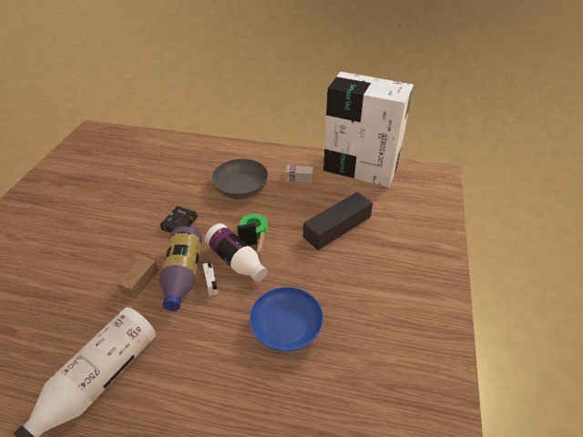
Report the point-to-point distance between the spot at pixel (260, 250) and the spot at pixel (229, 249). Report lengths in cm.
6.8
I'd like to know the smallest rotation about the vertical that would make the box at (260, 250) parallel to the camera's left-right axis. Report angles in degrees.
83
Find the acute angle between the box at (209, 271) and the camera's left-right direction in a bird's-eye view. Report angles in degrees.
73
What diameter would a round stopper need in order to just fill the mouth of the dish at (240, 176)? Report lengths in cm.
12.8
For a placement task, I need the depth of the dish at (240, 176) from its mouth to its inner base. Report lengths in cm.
2.8
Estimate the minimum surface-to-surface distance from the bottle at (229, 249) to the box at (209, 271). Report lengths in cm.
2.1
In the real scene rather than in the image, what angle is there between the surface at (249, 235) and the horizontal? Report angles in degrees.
90
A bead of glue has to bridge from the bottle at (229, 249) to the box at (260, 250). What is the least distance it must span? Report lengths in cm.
0.7
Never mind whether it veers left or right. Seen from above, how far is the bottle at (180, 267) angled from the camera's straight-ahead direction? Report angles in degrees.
0
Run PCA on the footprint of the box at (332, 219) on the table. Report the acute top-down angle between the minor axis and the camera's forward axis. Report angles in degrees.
39
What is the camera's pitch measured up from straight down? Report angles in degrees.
46
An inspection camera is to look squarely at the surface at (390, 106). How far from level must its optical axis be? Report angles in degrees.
0
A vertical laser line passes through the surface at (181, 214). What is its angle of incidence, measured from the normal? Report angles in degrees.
0
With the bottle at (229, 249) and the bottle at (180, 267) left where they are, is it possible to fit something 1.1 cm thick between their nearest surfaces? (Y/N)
N
